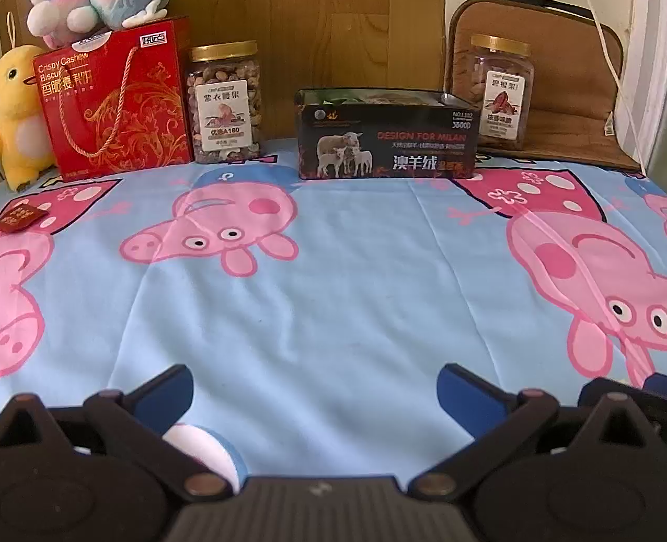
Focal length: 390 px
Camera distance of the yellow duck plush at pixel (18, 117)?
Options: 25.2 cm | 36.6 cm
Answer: 36.6 cm
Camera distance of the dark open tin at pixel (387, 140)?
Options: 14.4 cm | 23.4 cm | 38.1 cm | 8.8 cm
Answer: 38.1 cm
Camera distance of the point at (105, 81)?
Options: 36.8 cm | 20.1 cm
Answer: 36.8 cm
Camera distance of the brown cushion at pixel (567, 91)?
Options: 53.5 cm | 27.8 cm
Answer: 53.5 cm
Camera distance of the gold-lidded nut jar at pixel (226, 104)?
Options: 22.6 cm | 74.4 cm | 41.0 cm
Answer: 41.0 cm
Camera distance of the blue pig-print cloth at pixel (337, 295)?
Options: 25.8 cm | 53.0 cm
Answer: 25.8 cm
